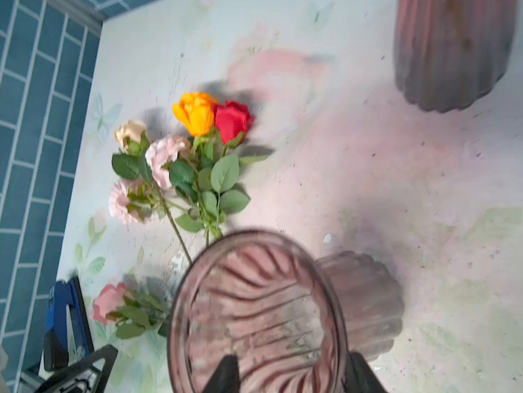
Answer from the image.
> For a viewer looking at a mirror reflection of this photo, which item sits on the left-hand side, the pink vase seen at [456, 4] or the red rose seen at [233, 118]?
the pink vase
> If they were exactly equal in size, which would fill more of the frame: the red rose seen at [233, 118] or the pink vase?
the pink vase
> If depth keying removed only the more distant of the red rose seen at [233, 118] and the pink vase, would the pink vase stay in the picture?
yes
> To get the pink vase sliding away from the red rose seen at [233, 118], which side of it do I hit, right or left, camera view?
left
